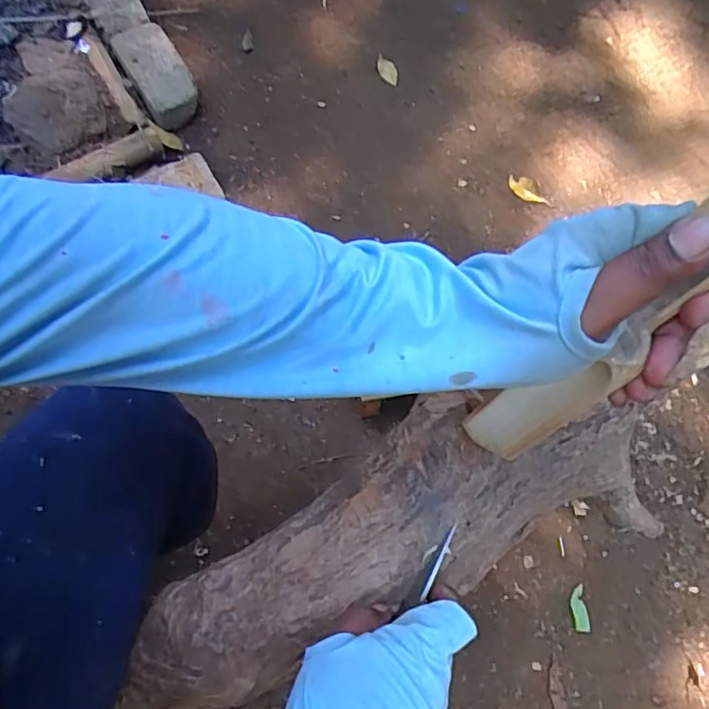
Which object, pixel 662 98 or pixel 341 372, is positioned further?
pixel 662 98

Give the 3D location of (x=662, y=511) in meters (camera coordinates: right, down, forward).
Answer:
(0.529, 0.270, 1.004)

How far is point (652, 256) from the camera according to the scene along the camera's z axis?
236 millimetres

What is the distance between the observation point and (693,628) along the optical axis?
953 millimetres

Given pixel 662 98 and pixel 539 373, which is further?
pixel 662 98

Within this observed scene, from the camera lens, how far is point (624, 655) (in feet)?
3.074

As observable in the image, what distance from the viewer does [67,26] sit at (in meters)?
1.322

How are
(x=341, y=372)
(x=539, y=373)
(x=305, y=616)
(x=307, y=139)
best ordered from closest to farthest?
(x=539, y=373)
(x=341, y=372)
(x=305, y=616)
(x=307, y=139)

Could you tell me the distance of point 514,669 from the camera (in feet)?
3.038

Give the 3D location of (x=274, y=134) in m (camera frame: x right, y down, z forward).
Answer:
(-0.180, -0.493, 1.312)

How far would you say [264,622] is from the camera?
0.427 meters

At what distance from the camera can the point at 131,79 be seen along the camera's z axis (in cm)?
125.3

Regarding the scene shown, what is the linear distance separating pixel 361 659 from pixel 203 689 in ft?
0.549

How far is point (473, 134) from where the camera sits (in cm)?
128.6

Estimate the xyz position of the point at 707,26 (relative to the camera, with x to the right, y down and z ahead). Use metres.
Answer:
(0.864, -0.803, 1.428)

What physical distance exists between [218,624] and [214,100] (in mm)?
1232

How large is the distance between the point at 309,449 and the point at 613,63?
1112mm

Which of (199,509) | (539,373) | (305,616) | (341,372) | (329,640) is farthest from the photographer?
(199,509)

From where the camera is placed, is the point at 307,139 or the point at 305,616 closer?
the point at 305,616

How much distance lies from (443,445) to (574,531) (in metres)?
0.687

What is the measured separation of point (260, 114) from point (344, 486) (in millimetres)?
1116

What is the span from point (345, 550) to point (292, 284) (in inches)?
8.75

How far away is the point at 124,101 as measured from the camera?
4.098 ft
